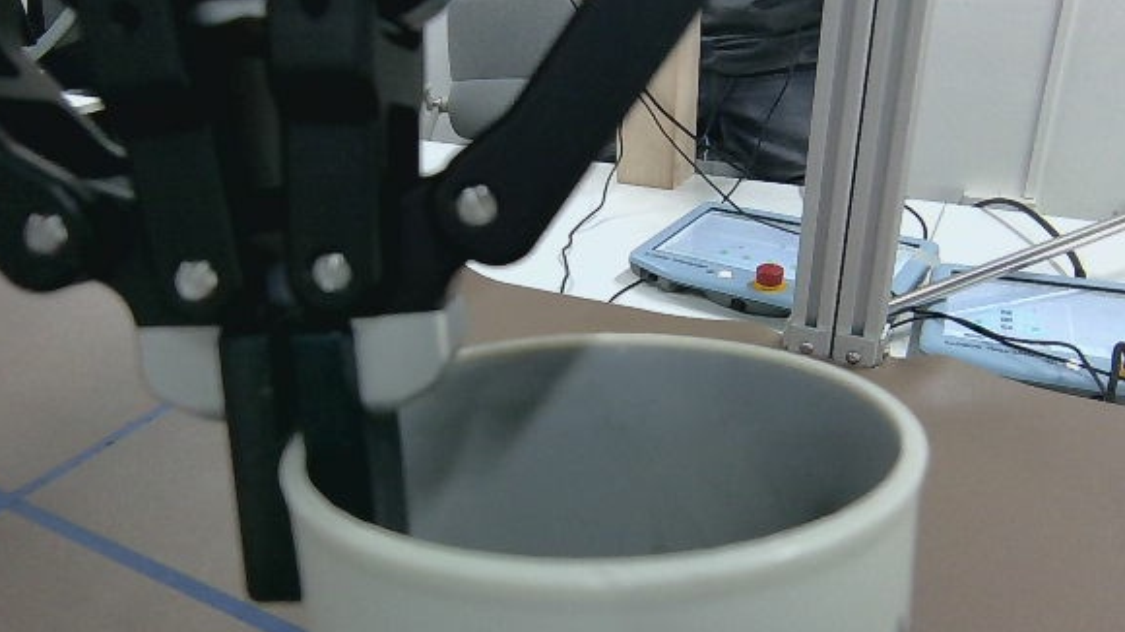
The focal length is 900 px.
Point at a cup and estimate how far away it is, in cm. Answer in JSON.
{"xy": [650, 572], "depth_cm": 8.7}
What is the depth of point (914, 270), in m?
0.964
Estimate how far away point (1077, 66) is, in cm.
214.5
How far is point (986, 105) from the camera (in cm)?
226.5
